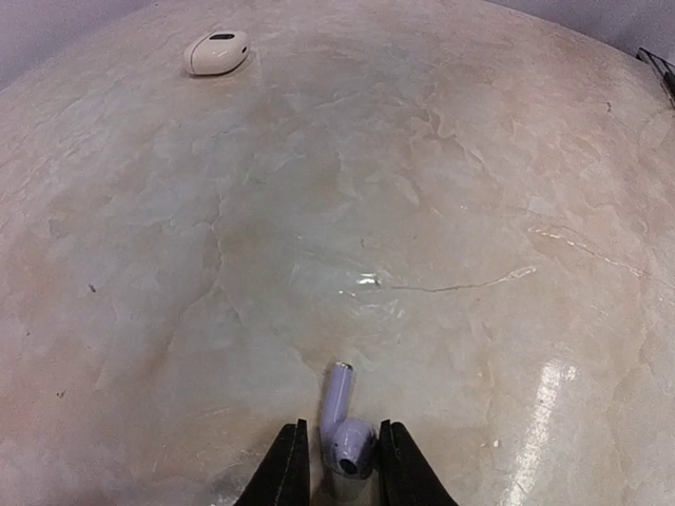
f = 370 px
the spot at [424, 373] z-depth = 4.4 in
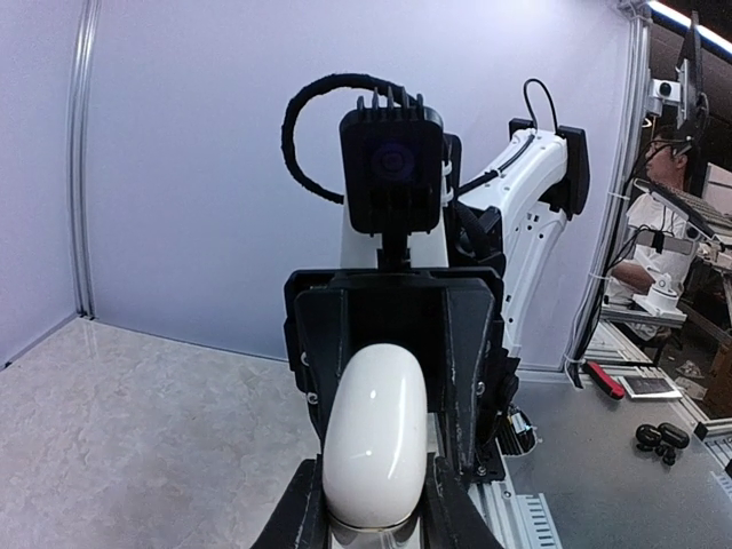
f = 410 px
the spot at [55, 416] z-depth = 16.5 in
